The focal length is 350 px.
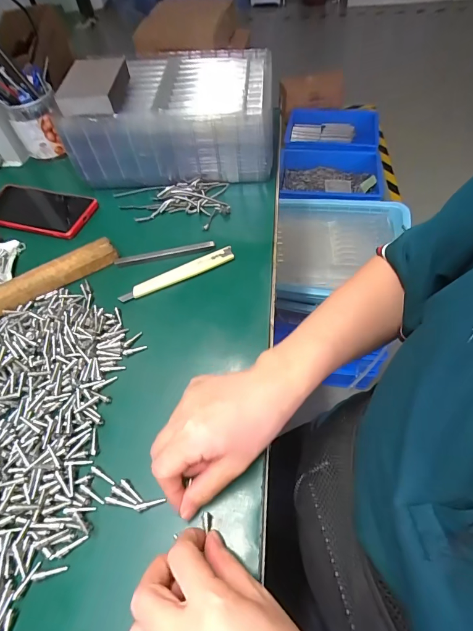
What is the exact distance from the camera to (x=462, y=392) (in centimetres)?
18.9

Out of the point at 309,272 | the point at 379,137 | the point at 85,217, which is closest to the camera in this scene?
the point at 85,217

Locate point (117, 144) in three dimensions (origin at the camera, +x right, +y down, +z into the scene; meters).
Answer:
(-0.154, -0.220, 0.451)

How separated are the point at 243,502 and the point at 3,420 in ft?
0.756

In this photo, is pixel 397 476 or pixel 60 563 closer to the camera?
pixel 397 476

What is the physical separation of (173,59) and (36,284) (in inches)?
14.18

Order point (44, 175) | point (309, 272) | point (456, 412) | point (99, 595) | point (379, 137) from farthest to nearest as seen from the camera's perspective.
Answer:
point (379, 137) → point (309, 272) → point (44, 175) → point (99, 595) → point (456, 412)

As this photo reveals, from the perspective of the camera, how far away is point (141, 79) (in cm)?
47.4

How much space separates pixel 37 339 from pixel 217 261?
209mm

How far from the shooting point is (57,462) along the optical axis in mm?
293

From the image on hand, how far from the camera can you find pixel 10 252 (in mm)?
451

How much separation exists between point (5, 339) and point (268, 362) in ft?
0.893

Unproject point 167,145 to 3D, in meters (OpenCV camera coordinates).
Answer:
(-0.089, -0.218, 0.448)

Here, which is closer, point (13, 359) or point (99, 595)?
point (99, 595)

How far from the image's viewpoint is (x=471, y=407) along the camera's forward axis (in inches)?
7.28

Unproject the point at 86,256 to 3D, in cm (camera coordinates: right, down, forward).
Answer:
(-17.9, -7.1, 41.9)

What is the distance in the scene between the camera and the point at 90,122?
1.412 ft

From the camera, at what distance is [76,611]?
249 millimetres

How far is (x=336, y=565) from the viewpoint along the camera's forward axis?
12.54 inches

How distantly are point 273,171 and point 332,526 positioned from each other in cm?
43.7

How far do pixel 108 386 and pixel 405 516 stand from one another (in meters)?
0.264

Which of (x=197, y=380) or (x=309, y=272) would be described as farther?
(x=309, y=272)

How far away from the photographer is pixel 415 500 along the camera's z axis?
0.195 m
